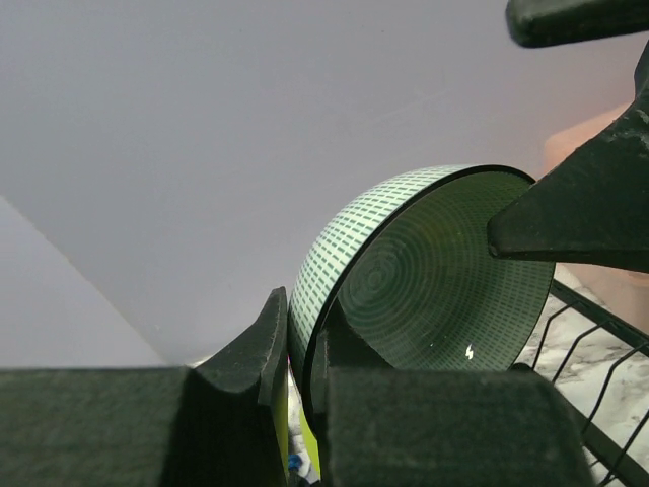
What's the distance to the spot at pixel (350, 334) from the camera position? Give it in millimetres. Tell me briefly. About 100 millimetres.
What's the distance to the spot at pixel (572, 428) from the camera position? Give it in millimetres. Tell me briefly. About 32 millimetres.
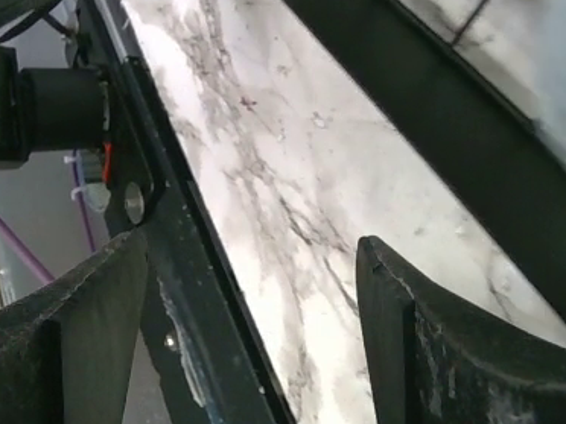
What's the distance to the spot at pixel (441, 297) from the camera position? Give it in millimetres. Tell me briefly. About 102 millimetres.
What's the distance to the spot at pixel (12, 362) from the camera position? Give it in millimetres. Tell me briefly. About 76 millimetres.
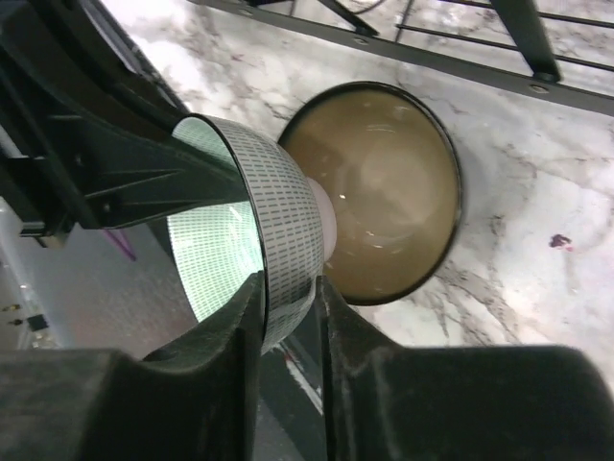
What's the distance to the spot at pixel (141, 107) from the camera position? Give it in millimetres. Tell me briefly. About 169 millimetres.
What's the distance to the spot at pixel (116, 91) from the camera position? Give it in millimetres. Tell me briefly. About 164 millimetres.
